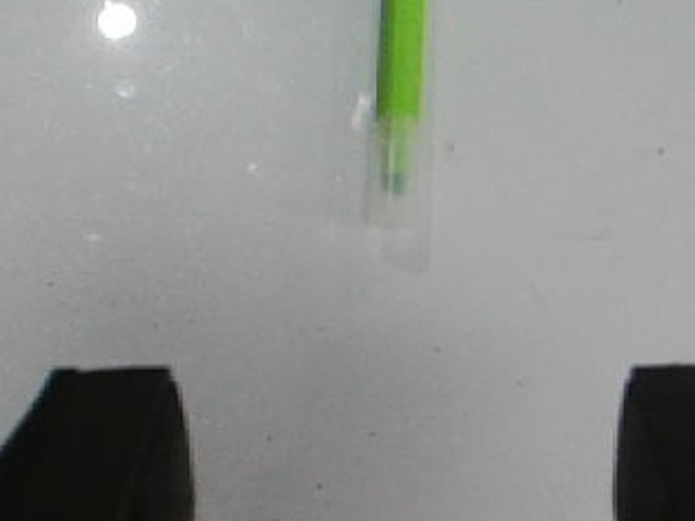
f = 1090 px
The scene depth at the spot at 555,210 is 35.9 centimetres.
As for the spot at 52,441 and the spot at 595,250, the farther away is the spot at 595,250.
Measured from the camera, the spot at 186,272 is 35.6 centimetres away.
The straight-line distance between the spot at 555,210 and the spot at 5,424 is 18.4 centimetres.
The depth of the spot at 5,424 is 34.2 centimetres.
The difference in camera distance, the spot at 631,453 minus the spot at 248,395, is -23.8 centimetres.
